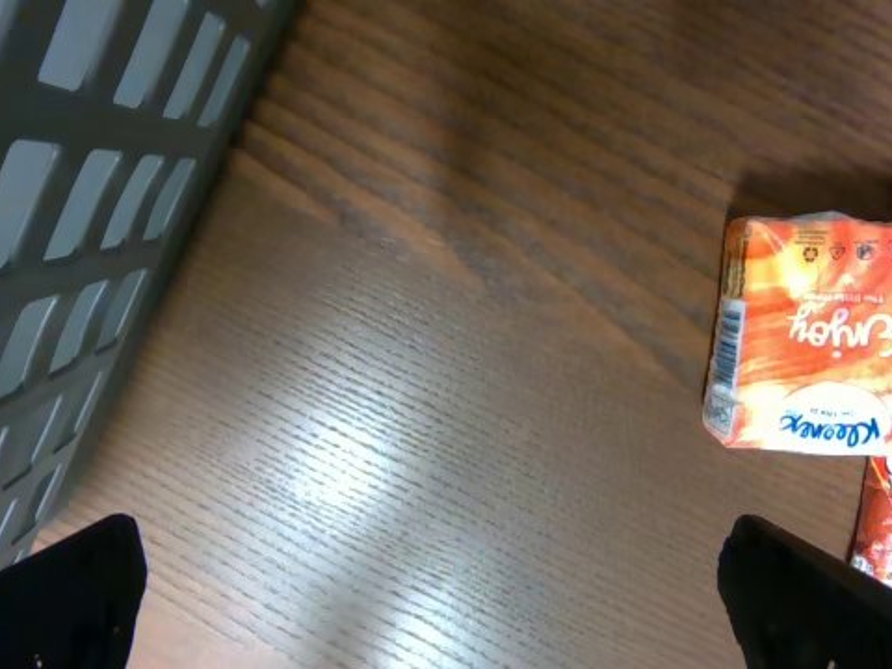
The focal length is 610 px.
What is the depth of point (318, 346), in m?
0.230
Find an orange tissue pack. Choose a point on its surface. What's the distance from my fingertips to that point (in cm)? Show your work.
Where the fingertips would meet: pixel (423, 549), depth: about 9.5 cm
Orange tissue pack: pixel (824, 270), depth: about 18.4 cm
Forward = object depth - fingertip depth = 18.4 - 9.5 = 8.9 cm
Right of the fingertips: about 12.2 cm
Down from the fingertips: about -5.4 cm
Distance = sqrt(forward^2 + right^2 + down^2) = sqrt(8.9^2 + 12.2^2 + (-5.4)^2) = 16.0 cm
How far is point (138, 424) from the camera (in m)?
0.243
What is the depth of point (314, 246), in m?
0.223
